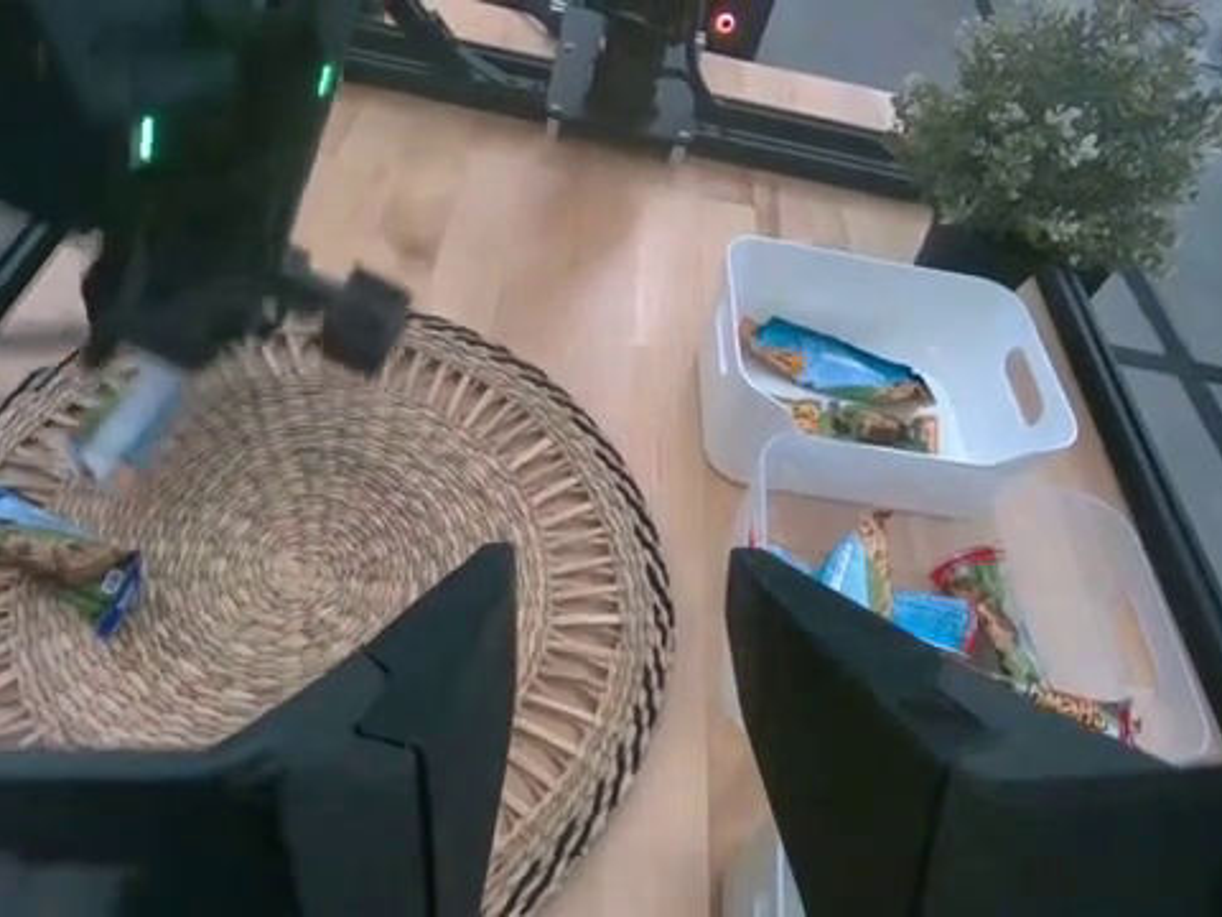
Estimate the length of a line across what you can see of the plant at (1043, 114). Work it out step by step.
Physical span ≈ 15.8 cm
Edges: (959, 72), (1195, 192)
Span in the image = √((1195 - 959)² + (192 - 72)²) = 265 px
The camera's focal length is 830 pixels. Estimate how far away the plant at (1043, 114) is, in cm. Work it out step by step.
Distance from the camera = focal length · physical span / span in the image = 830 · 15.8 / 265 = 49.5 cm
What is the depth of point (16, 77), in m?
0.25
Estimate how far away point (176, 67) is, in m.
0.25
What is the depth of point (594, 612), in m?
0.42
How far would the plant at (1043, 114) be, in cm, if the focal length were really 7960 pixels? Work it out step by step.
Distance from the camera = focal length · physical span / span in the image = 7960 · 15.8 / 265 = 474.6 cm
